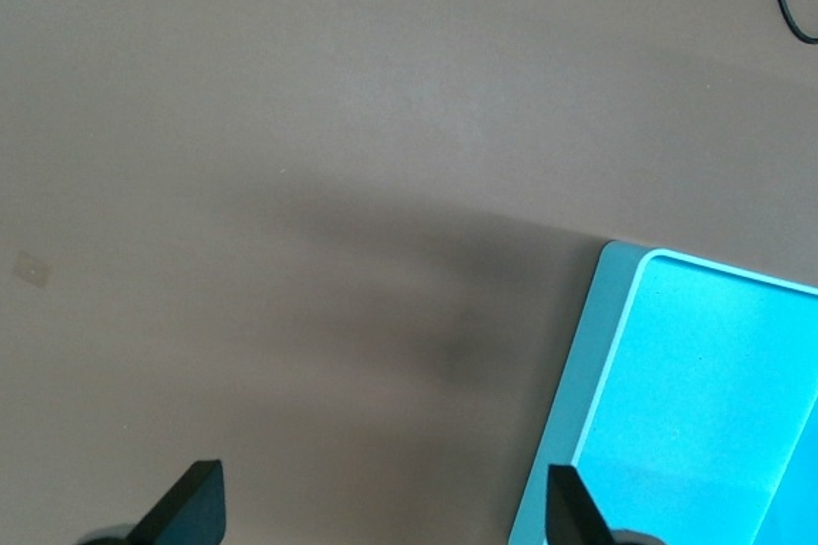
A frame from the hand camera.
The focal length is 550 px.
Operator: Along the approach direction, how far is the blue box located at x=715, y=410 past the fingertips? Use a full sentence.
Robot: Looking down the gripper's axis, the fingertips are behind the blue box by 0.295 m.
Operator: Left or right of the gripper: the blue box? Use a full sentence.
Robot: The lateral correction needed for the blue box is to the right.
